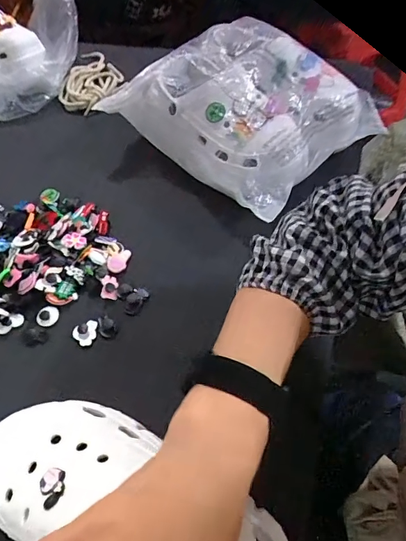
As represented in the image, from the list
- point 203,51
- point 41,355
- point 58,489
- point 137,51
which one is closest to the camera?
point 58,489

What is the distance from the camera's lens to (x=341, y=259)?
0.300 m

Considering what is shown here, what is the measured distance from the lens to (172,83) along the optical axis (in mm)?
529

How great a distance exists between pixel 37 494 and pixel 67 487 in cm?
2.3

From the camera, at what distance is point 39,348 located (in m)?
0.446

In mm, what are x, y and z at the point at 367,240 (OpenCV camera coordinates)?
(116, -21, 290)

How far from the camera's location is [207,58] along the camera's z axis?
1.842 feet

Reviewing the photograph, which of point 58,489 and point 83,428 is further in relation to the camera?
point 83,428

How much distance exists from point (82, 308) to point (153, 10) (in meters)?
1.405

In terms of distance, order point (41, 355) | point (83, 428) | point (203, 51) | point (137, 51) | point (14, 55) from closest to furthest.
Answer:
point (83, 428) < point (41, 355) < point (203, 51) < point (14, 55) < point (137, 51)

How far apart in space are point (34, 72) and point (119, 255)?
389 mm

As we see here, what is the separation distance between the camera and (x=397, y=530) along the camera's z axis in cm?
42.8

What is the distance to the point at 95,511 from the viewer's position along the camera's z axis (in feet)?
0.727

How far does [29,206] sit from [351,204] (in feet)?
1.359

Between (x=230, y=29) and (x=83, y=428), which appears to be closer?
(x=83, y=428)

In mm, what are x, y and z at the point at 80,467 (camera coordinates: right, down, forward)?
(-86, 138, 286)

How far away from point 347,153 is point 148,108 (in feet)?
0.909

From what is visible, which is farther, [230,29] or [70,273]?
[230,29]

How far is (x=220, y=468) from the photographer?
22.1cm

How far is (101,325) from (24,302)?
0.305ft

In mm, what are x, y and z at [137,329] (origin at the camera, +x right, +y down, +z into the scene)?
(-72, 65, 450)

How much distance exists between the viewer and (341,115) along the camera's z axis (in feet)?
1.655

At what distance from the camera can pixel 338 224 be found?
0.316 meters
